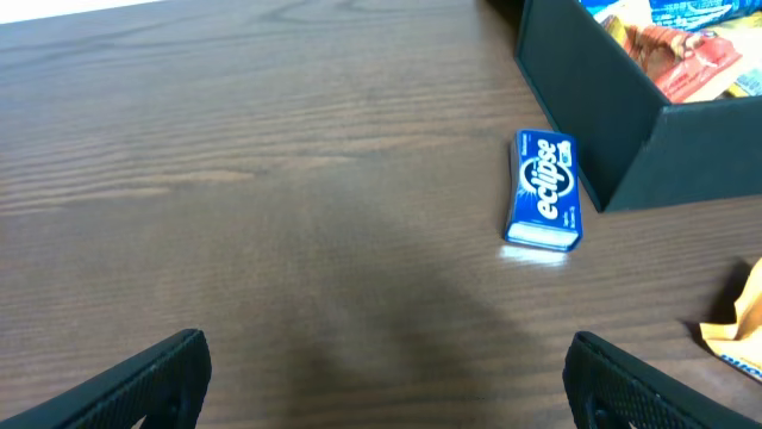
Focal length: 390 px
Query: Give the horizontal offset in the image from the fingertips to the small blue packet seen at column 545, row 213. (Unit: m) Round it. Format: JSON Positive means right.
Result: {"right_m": 0.09}
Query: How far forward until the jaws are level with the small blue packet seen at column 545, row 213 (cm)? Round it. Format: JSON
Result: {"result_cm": 12}
